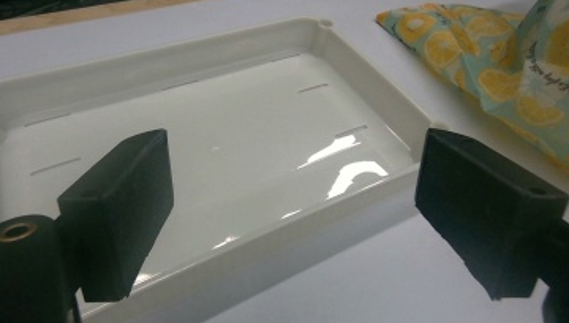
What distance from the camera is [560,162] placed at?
0.274 m

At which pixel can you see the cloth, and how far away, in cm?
(547, 56), 27.8 cm

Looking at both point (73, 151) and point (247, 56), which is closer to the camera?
point (73, 151)

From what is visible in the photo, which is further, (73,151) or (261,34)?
(261,34)

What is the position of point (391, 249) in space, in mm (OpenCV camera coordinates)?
(76, 62, 246)

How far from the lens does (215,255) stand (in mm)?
191

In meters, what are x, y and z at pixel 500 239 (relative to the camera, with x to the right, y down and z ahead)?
(0.047, 0.017, 0.076)

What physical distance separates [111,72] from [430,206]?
28.4 cm

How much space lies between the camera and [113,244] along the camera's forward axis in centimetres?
7.0

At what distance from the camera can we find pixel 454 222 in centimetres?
8.9

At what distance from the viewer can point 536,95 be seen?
278 millimetres

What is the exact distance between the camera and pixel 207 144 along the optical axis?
0.283 m

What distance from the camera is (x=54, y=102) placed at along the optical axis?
279mm

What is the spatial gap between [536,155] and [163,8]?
1.401 feet

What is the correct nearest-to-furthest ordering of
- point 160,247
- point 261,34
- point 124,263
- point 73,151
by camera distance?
point 124,263
point 160,247
point 73,151
point 261,34

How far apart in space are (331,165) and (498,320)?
153 millimetres

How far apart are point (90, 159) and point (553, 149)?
360mm

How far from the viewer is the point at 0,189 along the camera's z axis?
0.234 meters
